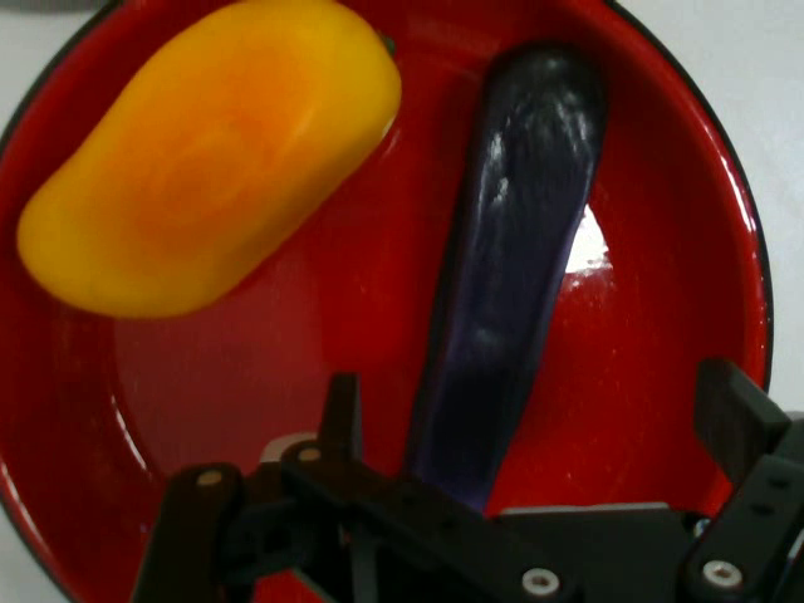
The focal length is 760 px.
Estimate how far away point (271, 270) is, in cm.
25.5
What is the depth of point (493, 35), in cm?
23.3
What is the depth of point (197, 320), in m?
0.26
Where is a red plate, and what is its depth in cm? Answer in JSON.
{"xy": [666, 315], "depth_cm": 25.0}
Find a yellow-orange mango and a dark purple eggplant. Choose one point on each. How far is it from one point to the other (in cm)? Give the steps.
Yellow-orange mango: pixel (207, 151), depth ≈ 20.1 cm
Dark purple eggplant: pixel (521, 226), depth ≈ 21.7 cm
Difference in the image plane ≈ 8.7 cm
Depth difference = 21.7 − 20.1 = 1.6 cm
Distance = √(difference in the image plane² + depth difference²) = √(8.7² + 1.6²) = 8.8 cm
